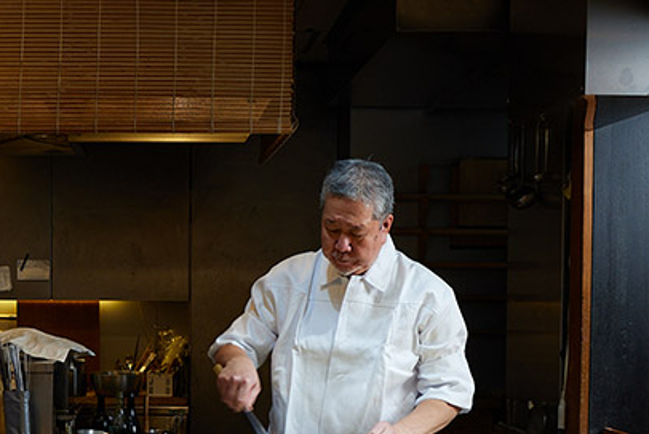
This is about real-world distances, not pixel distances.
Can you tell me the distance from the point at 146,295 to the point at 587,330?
3.23 metres

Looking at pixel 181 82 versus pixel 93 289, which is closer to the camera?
pixel 181 82

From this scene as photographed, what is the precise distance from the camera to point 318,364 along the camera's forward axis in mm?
3081

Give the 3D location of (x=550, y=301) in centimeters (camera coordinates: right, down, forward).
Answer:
(77, 30, 366)

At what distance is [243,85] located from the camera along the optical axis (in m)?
3.36

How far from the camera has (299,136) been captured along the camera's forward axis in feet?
20.2

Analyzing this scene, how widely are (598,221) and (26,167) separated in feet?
12.1

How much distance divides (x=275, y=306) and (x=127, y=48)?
99cm

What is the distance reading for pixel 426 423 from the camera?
269cm

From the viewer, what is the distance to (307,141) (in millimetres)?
6192

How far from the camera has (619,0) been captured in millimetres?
3455

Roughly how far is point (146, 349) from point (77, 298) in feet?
1.90

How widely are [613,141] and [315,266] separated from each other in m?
1.10

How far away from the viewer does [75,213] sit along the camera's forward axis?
6.01 m

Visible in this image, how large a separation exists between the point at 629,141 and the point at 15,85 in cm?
204

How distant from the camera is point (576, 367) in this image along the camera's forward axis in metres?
3.46

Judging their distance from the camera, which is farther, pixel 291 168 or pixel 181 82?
pixel 291 168

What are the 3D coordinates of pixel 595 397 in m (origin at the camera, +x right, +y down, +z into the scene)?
(0.88, 0.60, 3.45)

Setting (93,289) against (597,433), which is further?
(93,289)

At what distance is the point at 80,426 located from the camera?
4.41 metres

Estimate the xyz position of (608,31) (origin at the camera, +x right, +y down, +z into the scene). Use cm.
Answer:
(87, -57, 346)
